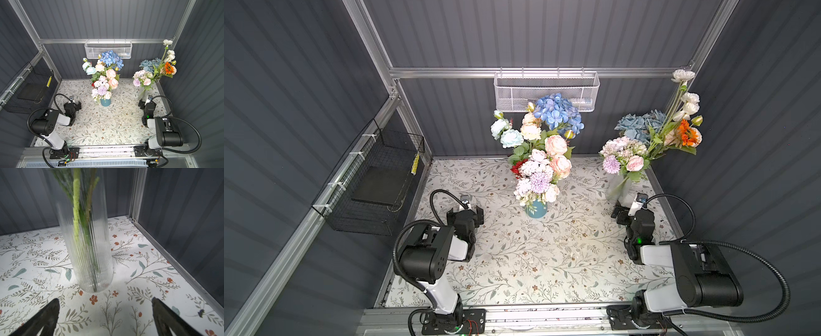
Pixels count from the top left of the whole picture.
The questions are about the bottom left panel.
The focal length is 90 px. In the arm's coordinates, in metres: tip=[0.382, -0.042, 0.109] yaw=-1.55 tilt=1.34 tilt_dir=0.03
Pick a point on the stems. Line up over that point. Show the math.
Stems: at (76, 226)
Where the gripper would land: (106, 329)
Offset right in the image ~ -0.036 m
Offset up in the image ~ 0.071 m
Image right, in the arm's axes = (cos(yaw), sin(yaw)) = (cos(-1.55), sin(-1.55)) = (0.021, -1.000)
Image up, in the arm's axes = (-sin(yaw), cos(yaw)) = (1.000, 0.021)
Move = offset right * image right + offset up * image up = -0.036 * (0.021, -1.000) + 0.071 * (1.000, 0.021) = (0.070, 0.037) m
Target = tip + move = (0.382, -0.042) + (0.070, 0.037) = (0.452, -0.005) m
Distance to move = sqrt(0.070**2 + 0.037**2) = 0.079 m
Lined up to begin with (within 0.02 m)? 0.079 >= 0.02, so no
